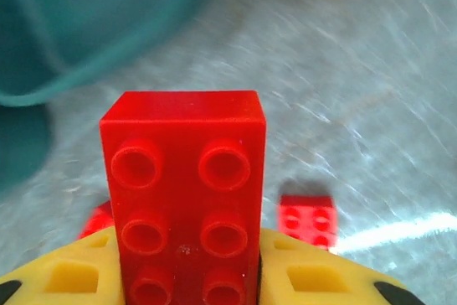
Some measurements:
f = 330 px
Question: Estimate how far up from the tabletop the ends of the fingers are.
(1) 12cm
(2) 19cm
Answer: (1) 12cm

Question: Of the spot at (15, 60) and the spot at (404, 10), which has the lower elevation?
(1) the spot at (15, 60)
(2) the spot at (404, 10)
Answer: (2) the spot at (404, 10)

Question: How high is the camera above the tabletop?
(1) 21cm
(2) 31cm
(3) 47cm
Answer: (1) 21cm

